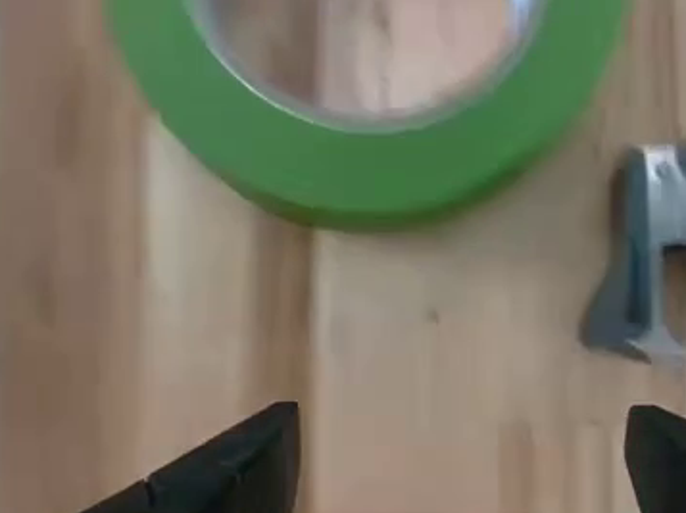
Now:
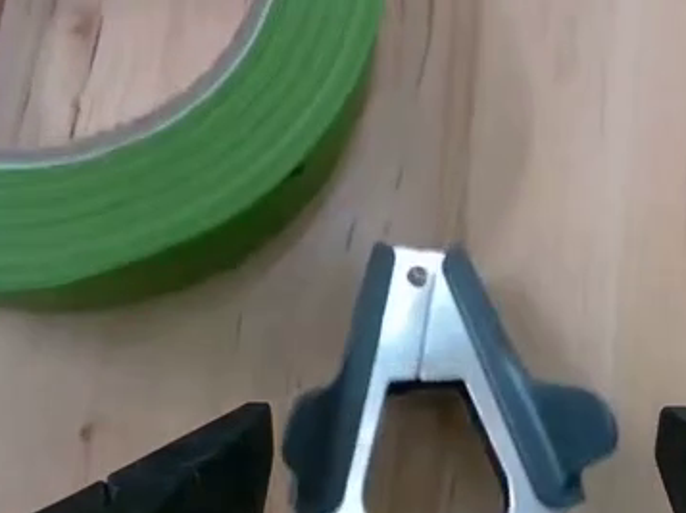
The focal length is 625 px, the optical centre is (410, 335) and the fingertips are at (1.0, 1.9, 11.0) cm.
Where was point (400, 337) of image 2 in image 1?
[662, 213]
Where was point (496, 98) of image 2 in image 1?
out of view
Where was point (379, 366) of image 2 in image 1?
[653, 235]
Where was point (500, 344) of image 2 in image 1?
out of view
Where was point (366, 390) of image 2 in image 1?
[648, 253]
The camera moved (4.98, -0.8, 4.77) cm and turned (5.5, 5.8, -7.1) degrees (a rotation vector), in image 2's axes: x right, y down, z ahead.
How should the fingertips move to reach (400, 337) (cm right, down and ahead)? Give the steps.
Same point in image 1: (662, 213)
Lens distortion: small
Without the rotation = (662, 213) rotated by (-5.5, -5.8, 7.1) degrees = (598, 304)
Parallax in x = 598 - 400 = 198 px
Pixels from centre = 598 - 410 = 188 px
Depth = (focal length * move right - pixels from centre * move ahead) / parallax = (625 * 4.98 - 188 * 4.77) / 198 = (3112.5 - 896.76) / 198 = 2215.74 / 198 = 11.2 cm
Right of the camera = (x - centre x) * depth / focal length = (400 - 410) * 11.2 / 625 = -0.2 cm
Down from the camera = (y - centre y) * depth / focal length = (337 - 335) * 11.2 / 625 = 0.0 cm
Offset = (right, down, depth) - fingertips = (-0.2, 0.0, 11.2) - (1.0, 1.9, 11.0) = (-1.2, -1.9, 0.2) cm
Would closing now pinch that exact spot? maybe
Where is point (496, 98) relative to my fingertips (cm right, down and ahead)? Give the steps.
Same point in image 1: out of view, so can't triangulate
Estimated depth: about 13.9 cm
Right of the camera = (x - centre x) * depth / focal length = (496 - 410) * 13.9 / 625 = 1.9 cm
Down from the camera = (y - centre y) * depth / focal length = (98 - 335) * 13.9 / 625 = -5.3 cm
Offset = (right, down, depth) - fingertips = (1.9, -5.3, 13.9) - (1.0, 1.9, 11.0) = (0.9, -7.2, 2.9) cm
Would closing now pinch that exact spot? no
